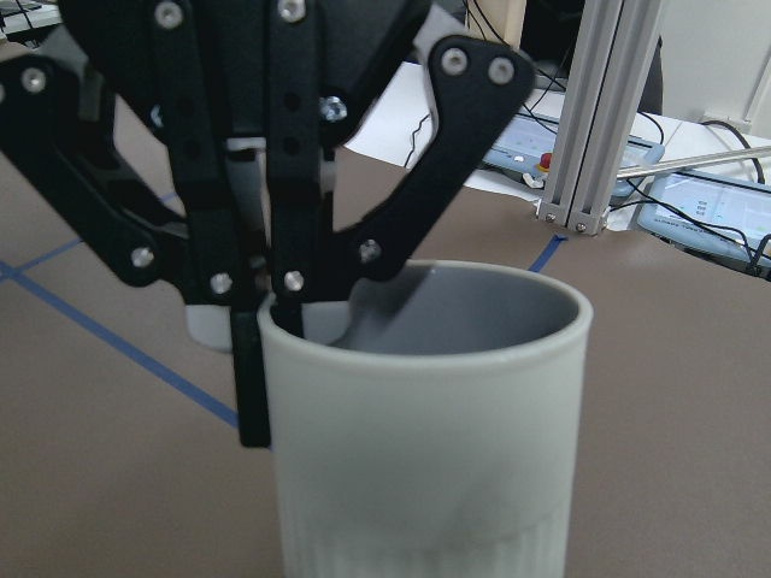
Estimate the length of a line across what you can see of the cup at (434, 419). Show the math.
Actual span ≈ 7.0 cm
Endpoints: (271, 419), (578, 419)
Apparent span = 578 - 271 = 307 px
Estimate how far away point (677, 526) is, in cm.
33.1
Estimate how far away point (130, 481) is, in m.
0.348
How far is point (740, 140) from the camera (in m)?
1.014
